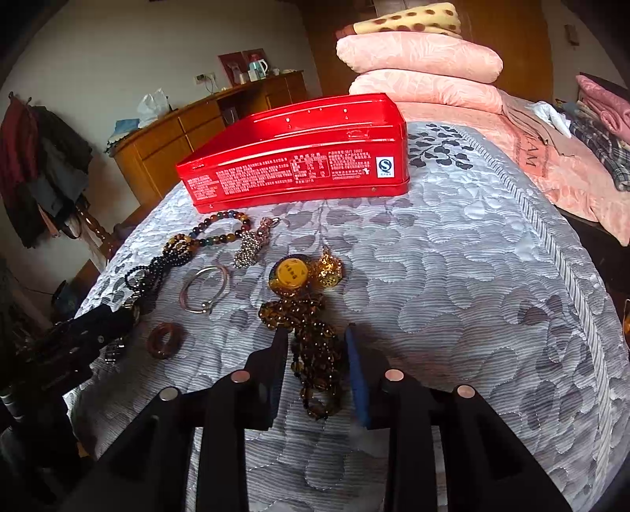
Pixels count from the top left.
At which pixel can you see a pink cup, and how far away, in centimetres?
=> I don't see a pink cup.
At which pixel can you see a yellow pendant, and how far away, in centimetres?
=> <289, 274>, 15.6 cm
